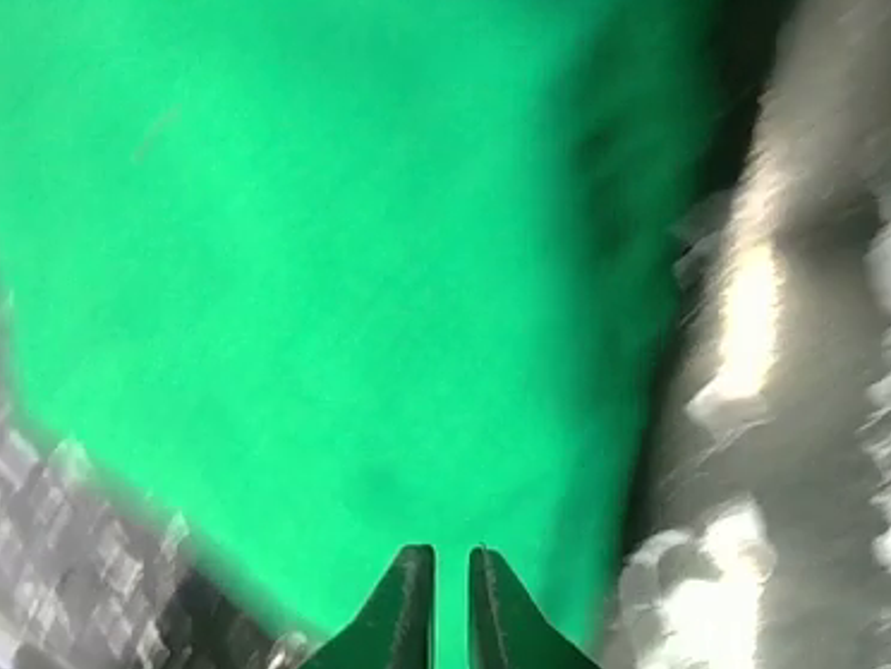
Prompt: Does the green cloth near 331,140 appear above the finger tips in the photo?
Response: Yes.

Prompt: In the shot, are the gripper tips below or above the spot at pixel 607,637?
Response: Above.

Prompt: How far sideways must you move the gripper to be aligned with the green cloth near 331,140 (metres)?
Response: 0.021 m left.

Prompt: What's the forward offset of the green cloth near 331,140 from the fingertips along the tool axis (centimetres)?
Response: 7.0 cm.

